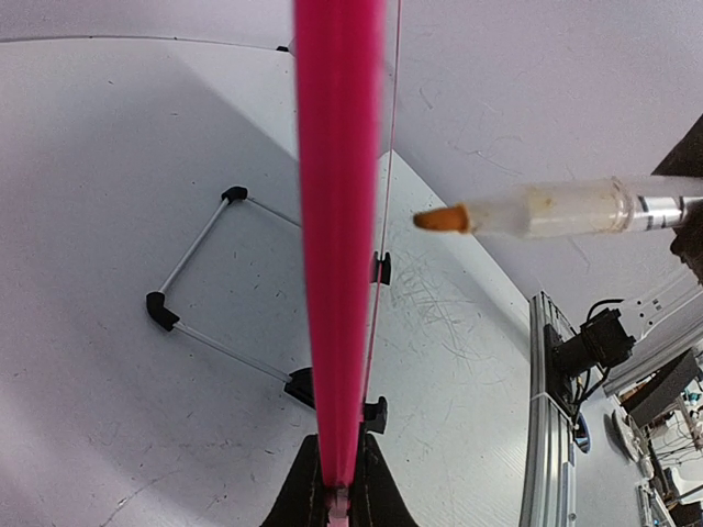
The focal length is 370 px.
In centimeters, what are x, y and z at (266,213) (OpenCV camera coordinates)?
(-6.9, -3.9, 33.6)

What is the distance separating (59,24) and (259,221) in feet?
1.148

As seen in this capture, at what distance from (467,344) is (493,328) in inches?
4.01

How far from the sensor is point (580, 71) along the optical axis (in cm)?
51.7

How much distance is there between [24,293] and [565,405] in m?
0.630

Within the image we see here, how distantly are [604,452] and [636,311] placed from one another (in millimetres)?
289

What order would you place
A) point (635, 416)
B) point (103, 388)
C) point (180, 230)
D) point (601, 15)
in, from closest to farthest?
point (103, 388) < point (180, 230) < point (601, 15) < point (635, 416)

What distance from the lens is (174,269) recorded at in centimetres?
23.7

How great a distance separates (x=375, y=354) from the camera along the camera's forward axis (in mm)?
312

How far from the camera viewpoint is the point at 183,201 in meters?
0.279

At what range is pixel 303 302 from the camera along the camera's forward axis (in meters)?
0.298

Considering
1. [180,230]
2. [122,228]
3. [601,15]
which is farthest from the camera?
[601,15]

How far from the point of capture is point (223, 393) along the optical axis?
206 mm

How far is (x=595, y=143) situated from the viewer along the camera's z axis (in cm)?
55.2

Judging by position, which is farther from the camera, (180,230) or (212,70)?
(212,70)

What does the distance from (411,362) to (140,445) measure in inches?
9.66

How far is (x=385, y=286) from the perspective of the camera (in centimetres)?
38.6

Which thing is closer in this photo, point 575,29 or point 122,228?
point 122,228

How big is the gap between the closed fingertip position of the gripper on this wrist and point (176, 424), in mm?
128

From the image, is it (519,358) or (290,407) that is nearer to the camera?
(290,407)

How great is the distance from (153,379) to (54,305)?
0.233 ft

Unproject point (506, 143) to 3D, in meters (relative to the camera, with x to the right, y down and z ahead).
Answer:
(0.304, -0.209, 0.624)

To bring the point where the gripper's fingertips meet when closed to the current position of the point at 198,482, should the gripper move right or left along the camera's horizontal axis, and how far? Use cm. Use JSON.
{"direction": "left", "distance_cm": 7.6}

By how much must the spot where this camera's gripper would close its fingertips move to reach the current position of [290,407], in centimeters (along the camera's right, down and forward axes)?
(-3.4, 4.7, 13.5)

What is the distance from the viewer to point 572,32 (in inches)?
19.45

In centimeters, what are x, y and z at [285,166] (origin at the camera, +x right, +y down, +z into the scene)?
(-6.4, -10.2, 40.9)

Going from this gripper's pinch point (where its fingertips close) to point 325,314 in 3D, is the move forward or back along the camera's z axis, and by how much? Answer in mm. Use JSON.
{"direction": "back", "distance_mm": 46}
